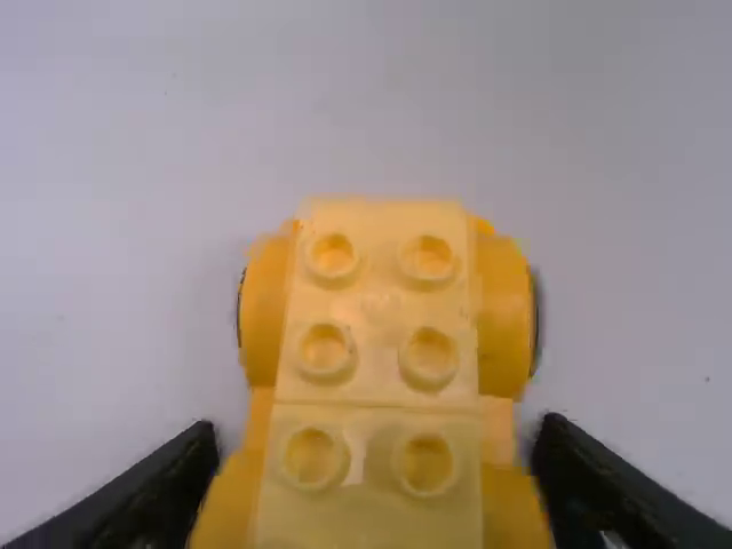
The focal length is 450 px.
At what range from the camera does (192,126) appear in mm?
148

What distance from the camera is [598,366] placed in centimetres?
10.7

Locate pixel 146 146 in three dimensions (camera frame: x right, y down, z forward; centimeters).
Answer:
(-7.5, -4.3, 14.6)

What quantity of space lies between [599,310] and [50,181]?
0.551ft

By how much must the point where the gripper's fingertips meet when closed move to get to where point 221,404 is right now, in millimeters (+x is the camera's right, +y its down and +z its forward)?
(-38, -4, 13)

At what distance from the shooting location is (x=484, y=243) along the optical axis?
0.284ft

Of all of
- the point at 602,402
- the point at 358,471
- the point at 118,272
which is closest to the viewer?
the point at 358,471

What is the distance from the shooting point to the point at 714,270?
0.379 ft

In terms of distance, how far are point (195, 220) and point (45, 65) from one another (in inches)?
3.94

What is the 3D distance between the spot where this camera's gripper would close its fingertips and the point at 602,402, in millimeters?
53

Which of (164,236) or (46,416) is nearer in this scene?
(46,416)

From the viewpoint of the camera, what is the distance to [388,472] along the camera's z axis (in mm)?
61

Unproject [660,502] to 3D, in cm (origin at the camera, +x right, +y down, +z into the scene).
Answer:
(3.8, 3.0, 5.9)

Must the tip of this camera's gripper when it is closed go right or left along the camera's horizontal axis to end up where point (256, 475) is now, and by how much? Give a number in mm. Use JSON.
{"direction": "left", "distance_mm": 20}

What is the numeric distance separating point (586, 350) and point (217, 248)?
0.102 m

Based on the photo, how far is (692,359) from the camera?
106 millimetres

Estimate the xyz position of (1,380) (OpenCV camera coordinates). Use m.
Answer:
(-0.096, 0.026, 0.114)

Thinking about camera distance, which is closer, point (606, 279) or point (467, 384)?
point (467, 384)

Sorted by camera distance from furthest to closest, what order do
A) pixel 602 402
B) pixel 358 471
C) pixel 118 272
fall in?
pixel 118 272
pixel 602 402
pixel 358 471

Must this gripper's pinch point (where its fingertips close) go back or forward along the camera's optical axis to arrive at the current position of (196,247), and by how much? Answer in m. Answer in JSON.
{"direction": "forward", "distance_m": 0.033}

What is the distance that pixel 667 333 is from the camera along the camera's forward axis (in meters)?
0.109

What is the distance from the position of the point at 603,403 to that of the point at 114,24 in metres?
0.214

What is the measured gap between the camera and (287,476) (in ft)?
0.200

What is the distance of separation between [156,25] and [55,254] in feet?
0.333

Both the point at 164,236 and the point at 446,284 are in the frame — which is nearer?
the point at 446,284

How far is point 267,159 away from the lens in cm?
14.0

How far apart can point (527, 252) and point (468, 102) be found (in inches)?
2.26
